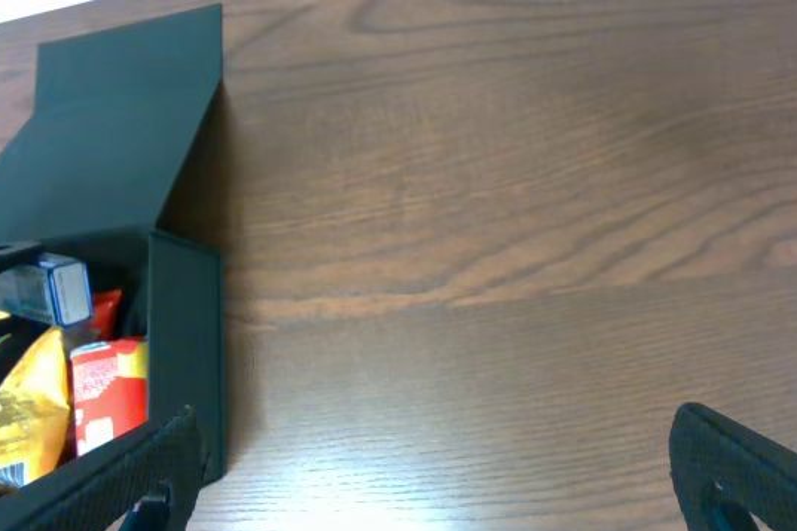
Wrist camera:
In the left-right direction, the yellow snack packet at pixel <12, 433> is displaced from the claw by 0.290 m left.
Measured along the approach axis, the fingertips are short of the yellow snack packet at pixel <12, 433> by 0.179 m.
